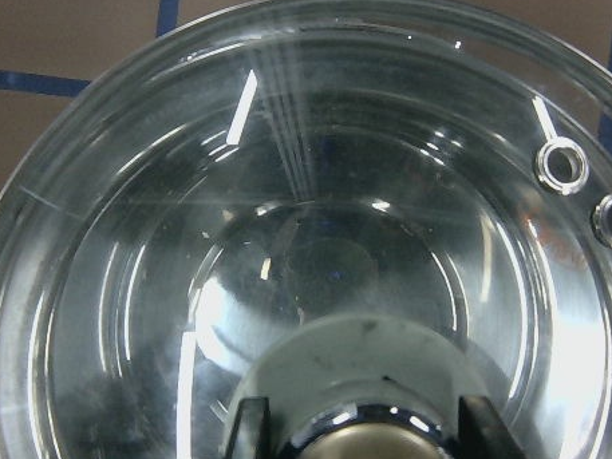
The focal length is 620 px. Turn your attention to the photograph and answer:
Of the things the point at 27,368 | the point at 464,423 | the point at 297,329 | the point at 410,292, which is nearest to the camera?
the point at 464,423

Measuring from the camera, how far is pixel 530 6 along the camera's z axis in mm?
321

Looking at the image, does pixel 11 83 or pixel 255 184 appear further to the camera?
pixel 11 83

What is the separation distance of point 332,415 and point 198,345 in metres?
0.09

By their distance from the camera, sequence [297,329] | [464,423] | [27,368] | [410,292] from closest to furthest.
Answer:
1. [464,423]
2. [297,329]
3. [27,368]
4. [410,292]

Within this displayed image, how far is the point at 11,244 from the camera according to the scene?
0.19 meters

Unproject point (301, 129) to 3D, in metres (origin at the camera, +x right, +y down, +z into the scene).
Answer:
(-0.001, -0.033, 0.204)

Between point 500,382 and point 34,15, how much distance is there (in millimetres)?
288

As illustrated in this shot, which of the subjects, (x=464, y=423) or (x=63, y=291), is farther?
(x=63, y=291)

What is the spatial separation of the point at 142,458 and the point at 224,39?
13.7 cm

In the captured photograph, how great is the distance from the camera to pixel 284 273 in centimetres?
21.7

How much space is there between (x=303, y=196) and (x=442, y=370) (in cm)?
8.2

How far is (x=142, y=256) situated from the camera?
208 mm

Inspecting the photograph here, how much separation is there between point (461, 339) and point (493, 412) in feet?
0.27

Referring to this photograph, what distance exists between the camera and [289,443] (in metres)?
0.14

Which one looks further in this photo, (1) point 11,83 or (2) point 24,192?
(1) point 11,83

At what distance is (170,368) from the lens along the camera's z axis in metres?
0.21

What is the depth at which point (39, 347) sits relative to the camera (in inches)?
7.68

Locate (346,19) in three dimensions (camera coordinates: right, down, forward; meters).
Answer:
(0.012, -0.063, 0.185)

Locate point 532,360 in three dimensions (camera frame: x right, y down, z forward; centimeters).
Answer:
(7.7, 4.5, 21.3)

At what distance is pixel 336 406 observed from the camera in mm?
139

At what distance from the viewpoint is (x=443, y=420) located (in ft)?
0.46
